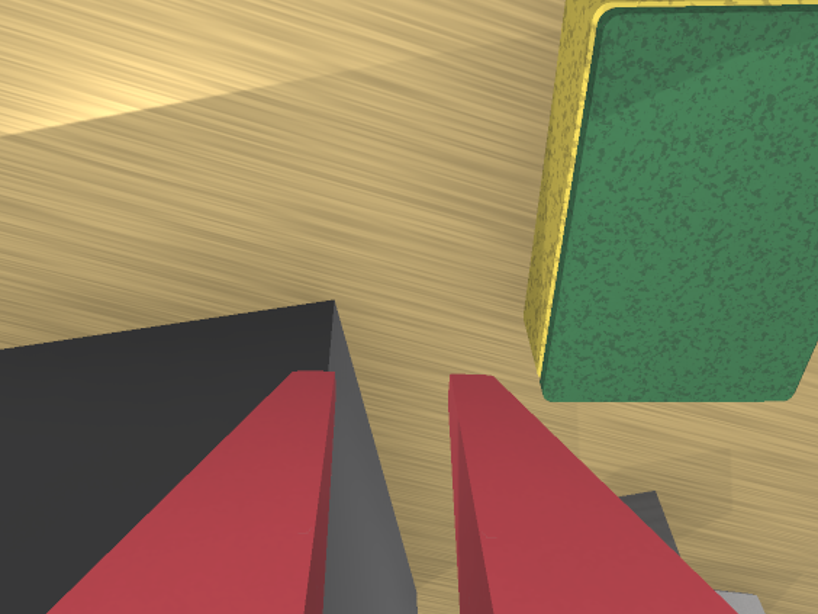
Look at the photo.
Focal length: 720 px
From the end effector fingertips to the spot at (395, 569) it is 13.0 centimeters.
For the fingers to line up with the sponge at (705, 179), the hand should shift 5.6 centimeters right.
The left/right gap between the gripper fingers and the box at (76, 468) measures 6.6 centimeters left.
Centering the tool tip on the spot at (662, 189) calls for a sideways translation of 4.9 centimeters right.
